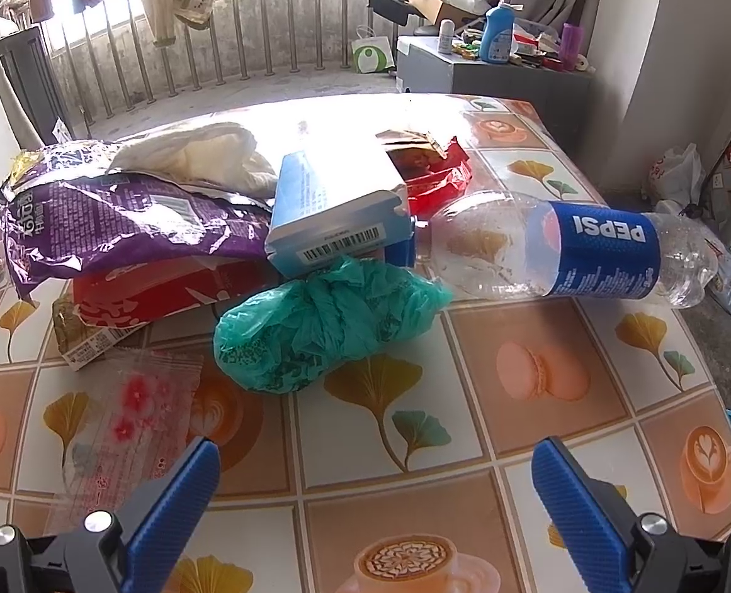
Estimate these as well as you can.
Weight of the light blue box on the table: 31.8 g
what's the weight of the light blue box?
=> The light blue box weighs 31.8 g.
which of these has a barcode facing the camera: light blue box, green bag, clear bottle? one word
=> Box
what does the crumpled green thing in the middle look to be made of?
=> Thin plastic film
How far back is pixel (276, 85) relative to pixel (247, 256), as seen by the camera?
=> 64.0 in.
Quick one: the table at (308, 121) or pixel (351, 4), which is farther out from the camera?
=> Pixel (351, 4).
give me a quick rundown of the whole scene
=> A table with a tiled pattern of leaves and coffee cups is covered with empty packaging, plastic bags and a clear bottle. Two blue-padded gripper fingers reach in from the bottom corners. Behind the table there's a railing and a grey cabinet with assorted items on top.
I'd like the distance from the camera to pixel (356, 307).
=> 7.2 in.
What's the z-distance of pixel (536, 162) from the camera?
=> 14.3 in.
